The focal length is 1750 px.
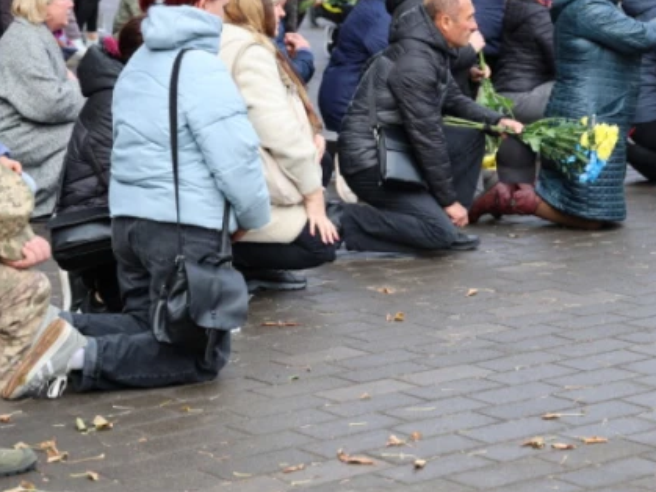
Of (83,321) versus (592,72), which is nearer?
(83,321)

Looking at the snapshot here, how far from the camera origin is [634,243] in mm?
10005

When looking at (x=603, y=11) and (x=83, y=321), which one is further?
(x=603, y=11)

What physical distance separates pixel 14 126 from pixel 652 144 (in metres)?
4.43

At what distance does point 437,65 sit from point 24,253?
4.33m

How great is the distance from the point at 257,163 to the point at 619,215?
420 centimetres

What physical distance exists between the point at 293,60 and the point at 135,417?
231 inches

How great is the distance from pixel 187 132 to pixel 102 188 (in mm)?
1235

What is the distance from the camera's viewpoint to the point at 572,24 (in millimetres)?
10419

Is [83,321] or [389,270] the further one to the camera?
[389,270]

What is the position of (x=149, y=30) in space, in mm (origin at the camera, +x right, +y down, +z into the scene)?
(-693, -836, 6800)

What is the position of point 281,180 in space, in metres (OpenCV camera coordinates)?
(-0.22, -0.30, 8.18)

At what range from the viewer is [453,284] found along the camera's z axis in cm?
895

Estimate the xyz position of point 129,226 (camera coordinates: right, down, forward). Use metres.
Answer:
(-0.79, -0.08, 6.94)

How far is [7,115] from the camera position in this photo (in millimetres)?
10136

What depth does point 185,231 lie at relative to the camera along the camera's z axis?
6833mm

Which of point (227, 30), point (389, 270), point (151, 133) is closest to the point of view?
point (151, 133)

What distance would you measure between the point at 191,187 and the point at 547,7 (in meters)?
5.83

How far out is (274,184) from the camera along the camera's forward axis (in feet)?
26.8

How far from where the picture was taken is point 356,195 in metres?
10.1

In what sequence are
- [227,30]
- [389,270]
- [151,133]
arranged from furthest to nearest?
[389,270] → [227,30] → [151,133]

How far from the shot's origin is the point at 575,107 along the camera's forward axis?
34.3 feet

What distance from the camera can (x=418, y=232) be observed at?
9655 mm
